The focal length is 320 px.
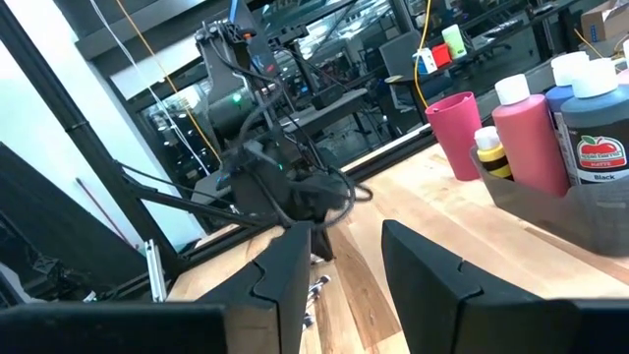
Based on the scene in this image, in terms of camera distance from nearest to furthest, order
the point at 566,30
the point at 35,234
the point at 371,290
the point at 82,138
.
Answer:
the point at 371,290 → the point at 82,138 → the point at 35,234 → the point at 566,30

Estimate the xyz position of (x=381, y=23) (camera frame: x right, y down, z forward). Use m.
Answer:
(0.725, -1.903, 3.875)

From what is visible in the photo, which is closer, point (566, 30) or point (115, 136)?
point (566, 30)

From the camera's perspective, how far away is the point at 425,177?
0.626 m

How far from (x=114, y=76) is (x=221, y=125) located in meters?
4.056

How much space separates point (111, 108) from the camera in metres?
3.516

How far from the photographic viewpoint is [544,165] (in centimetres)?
32.6

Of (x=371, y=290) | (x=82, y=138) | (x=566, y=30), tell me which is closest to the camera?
(x=371, y=290)

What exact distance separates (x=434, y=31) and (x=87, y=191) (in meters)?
4.015

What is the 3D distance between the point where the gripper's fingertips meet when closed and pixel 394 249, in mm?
21

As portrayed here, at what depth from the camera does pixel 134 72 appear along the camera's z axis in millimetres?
3615

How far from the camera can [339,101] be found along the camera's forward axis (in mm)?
1276

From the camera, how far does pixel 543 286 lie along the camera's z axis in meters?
0.293

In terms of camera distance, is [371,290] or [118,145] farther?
[118,145]

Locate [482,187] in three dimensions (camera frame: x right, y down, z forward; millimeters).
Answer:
(249, 13, 495)

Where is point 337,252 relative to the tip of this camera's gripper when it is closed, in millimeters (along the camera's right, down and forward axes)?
(14, 101, 412)

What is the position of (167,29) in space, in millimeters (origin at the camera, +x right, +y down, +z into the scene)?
(-1732, -1675, 3530)

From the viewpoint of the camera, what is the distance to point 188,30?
3.580m

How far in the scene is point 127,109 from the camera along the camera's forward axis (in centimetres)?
364.3

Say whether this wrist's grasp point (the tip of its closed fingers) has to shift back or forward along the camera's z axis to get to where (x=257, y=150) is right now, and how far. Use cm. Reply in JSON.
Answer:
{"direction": "forward", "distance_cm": 25.2}

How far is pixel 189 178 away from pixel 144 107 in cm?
96.5

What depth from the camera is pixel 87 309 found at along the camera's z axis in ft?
0.112

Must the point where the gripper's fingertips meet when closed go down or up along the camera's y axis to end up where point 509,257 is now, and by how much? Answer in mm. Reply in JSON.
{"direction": "down", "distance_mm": 66}

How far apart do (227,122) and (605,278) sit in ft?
1.353

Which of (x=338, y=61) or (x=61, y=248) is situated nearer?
(x=61, y=248)

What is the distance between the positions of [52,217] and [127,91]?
1653 mm

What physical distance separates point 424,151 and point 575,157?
47.2cm
